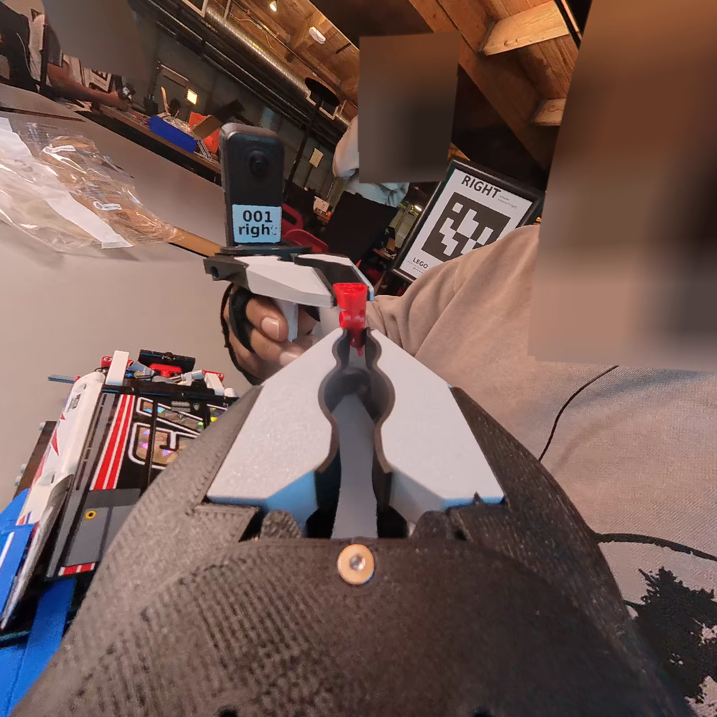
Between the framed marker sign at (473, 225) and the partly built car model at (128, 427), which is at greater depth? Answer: framed marker sign
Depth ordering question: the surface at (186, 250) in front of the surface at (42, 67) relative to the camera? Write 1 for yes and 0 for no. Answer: 1
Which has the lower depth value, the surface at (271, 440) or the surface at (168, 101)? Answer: surface at (271, 440)
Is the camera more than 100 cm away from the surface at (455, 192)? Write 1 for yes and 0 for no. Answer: 0
